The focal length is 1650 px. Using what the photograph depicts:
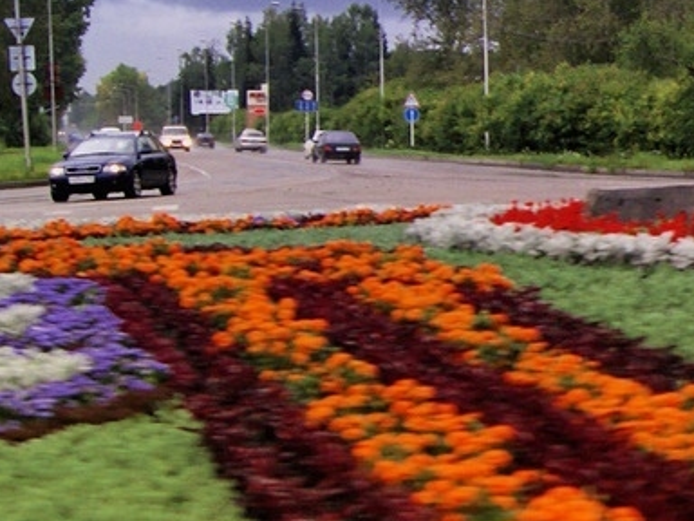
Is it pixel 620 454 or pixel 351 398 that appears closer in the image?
pixel 620 454

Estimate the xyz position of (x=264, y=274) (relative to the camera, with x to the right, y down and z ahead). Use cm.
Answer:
(-50, 8, 1009)

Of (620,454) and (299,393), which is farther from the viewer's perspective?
(299,393)

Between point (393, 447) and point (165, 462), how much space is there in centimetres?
75

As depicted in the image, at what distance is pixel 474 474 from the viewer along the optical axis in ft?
15.3

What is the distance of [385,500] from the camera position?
4466 mm

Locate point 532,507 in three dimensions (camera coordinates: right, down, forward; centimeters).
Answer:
(47, 63, 425)

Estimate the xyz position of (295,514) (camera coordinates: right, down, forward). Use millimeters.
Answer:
(-141, 689, 4506)

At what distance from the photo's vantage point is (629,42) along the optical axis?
198 ft

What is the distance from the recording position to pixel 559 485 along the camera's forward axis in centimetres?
474

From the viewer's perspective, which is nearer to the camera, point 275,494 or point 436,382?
point 275,494

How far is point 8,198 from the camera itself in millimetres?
33385

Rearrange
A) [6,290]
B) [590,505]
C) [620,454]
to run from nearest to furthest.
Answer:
1. [590,505]
2. [620,454]
3. [6,290]

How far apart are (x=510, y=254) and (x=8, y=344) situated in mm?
4517

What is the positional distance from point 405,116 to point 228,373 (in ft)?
235

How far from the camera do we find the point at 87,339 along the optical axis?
25.3ft

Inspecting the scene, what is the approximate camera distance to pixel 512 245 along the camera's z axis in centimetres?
1124

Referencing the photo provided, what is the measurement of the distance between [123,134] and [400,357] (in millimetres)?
25437

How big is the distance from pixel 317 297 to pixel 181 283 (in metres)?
0.94

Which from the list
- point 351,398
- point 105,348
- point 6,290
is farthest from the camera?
point 6,290

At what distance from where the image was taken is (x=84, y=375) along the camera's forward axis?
6.71 meters

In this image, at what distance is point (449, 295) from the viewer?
29.3 ft

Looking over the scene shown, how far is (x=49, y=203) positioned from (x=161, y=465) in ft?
81.5
